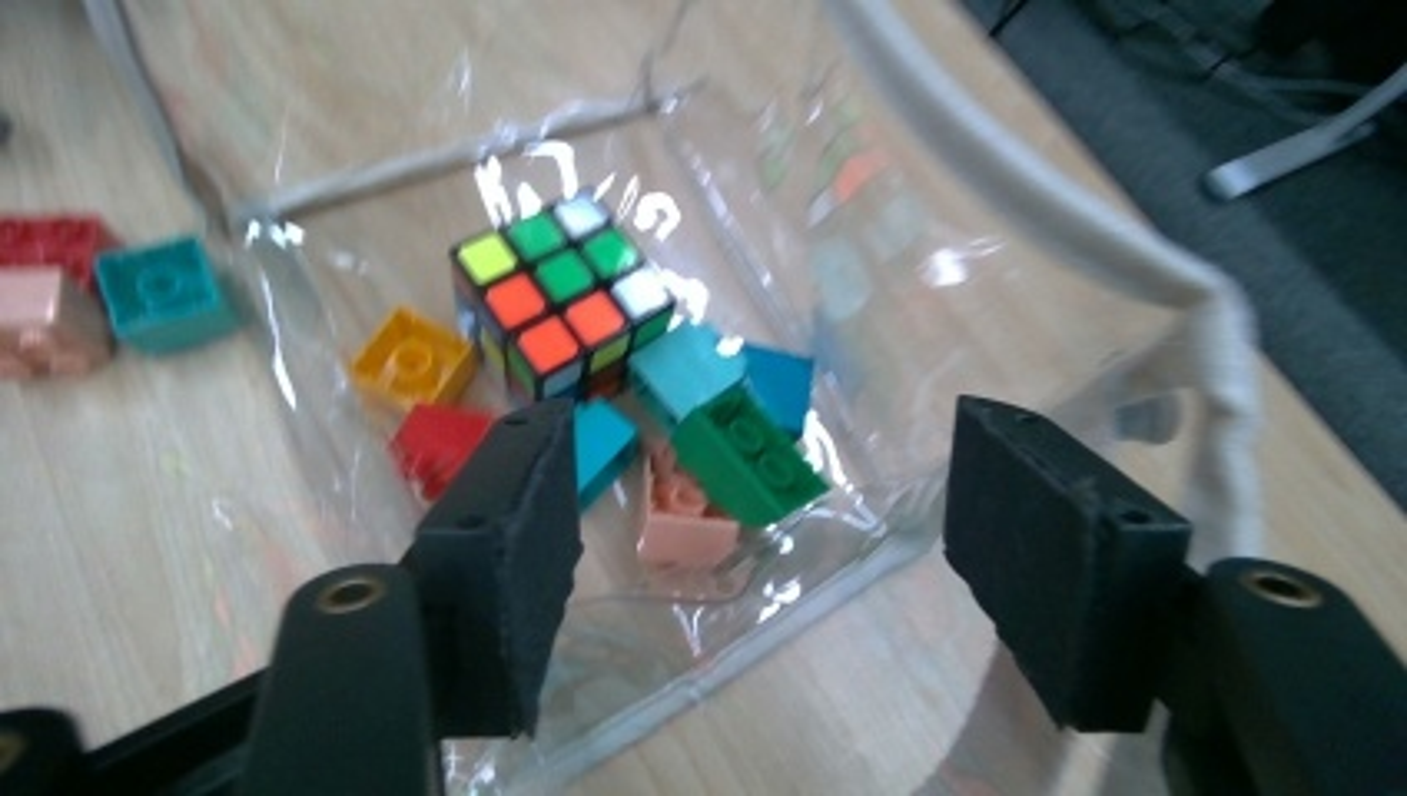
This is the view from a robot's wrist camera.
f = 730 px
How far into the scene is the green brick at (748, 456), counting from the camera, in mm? Approx. 245 mm
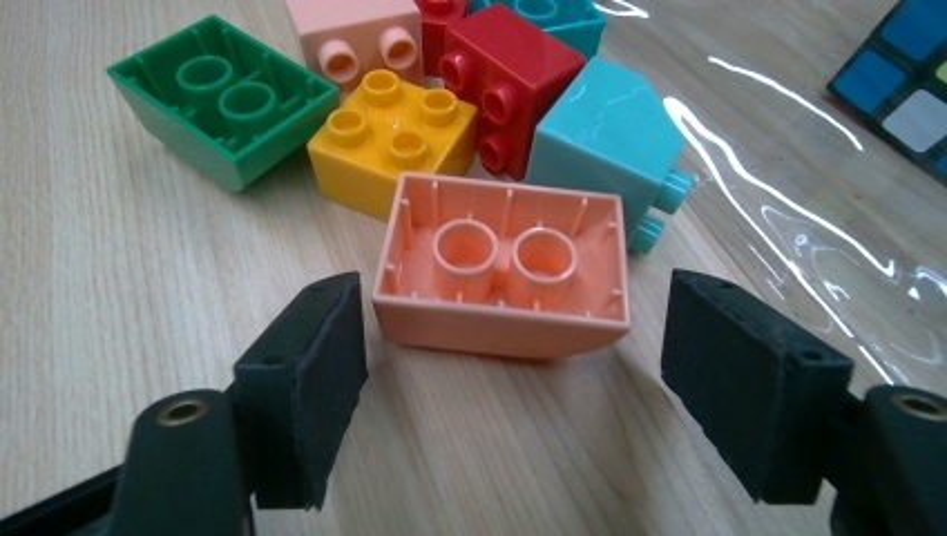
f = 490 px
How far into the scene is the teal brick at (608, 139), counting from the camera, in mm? Approx. 103 mm
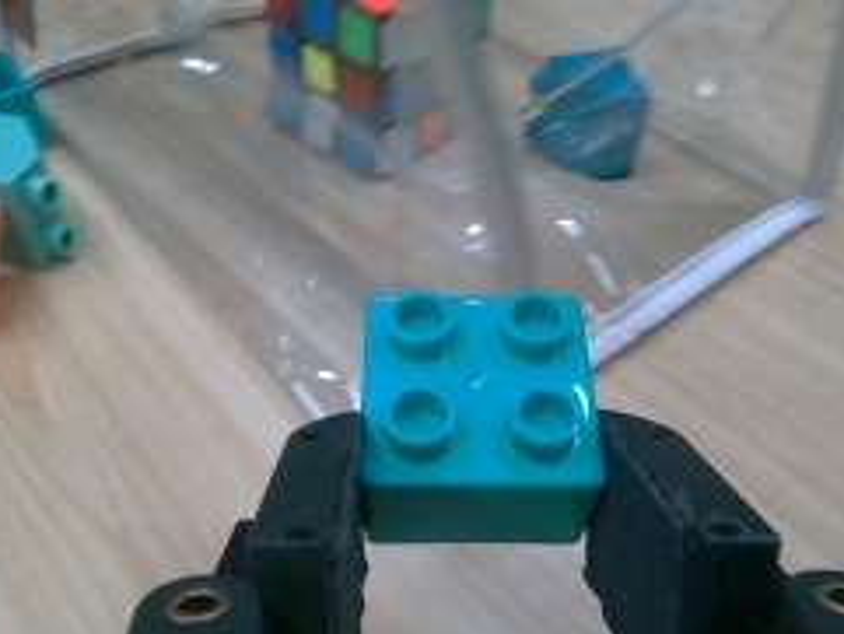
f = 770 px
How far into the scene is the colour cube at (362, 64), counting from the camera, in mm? Approx. 239 mm
